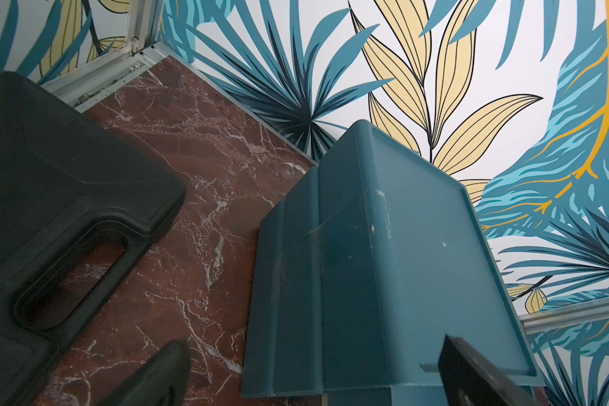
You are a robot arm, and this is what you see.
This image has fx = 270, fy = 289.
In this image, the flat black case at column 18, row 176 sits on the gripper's left.
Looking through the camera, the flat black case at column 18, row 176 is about 21 centimeters away.
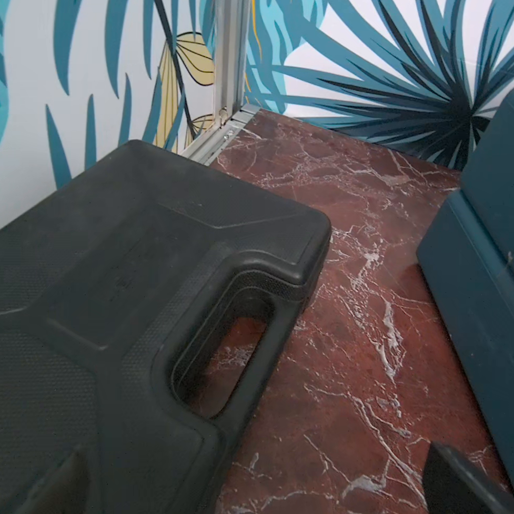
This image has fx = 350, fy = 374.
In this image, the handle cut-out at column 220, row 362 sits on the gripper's left.
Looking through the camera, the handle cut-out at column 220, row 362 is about 25 centimeters away.
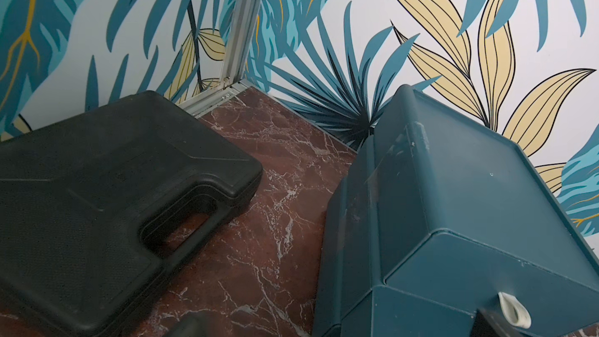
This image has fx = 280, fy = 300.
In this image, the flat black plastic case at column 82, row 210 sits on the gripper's left.
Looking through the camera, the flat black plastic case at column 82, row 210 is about 24 centimeters away.
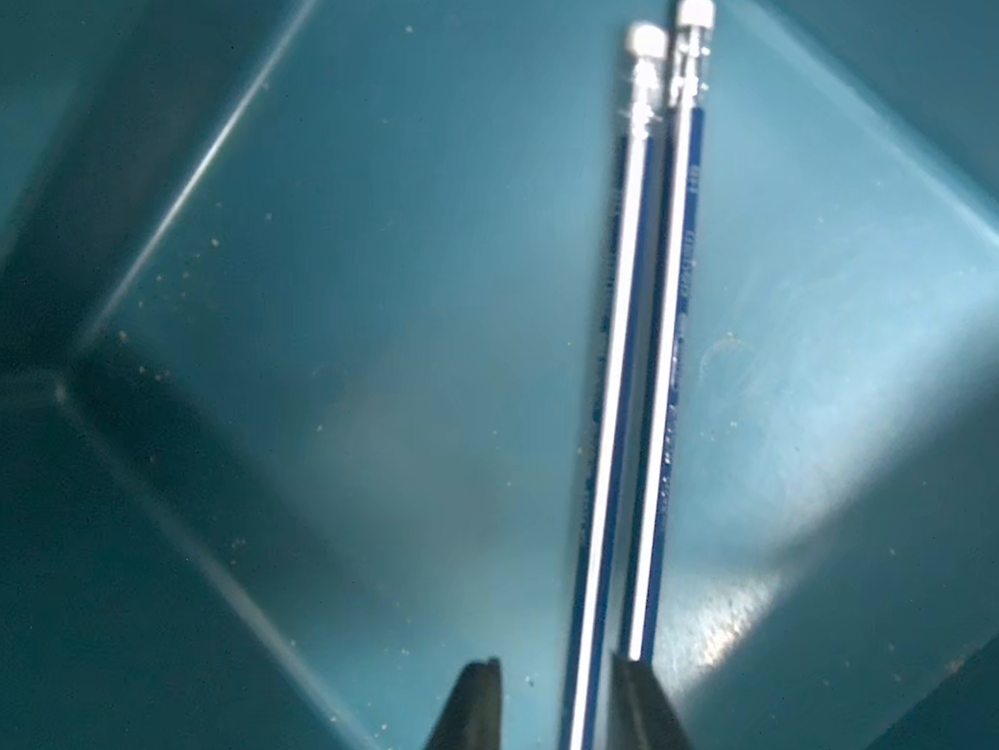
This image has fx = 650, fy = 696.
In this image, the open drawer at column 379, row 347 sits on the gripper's left.
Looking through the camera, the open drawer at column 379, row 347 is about 15 centimeters away.
